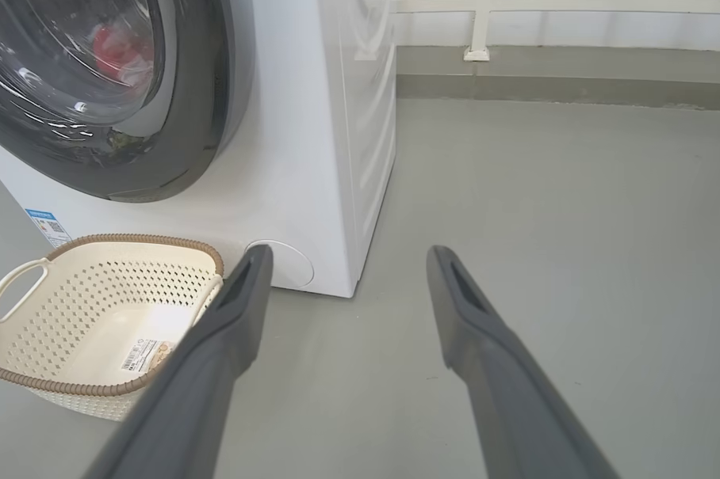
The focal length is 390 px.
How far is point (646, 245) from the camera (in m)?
0.610
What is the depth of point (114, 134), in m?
0.451
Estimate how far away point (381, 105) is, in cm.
62.0
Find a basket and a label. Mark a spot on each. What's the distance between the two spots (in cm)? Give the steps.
Basket: at (81, 341), depth ≈ 58.1 cm
Label: at (148, 351), depth ≈ 55.8 cm
Gap in the image plane ≈ 11.5 cm
Depth gap = 58.1 - 55.8 = 2.3 cm
Distance = √(gap in the image plane² + depth gap²) = √(11.5² + 2.3²) = 11.7 cm
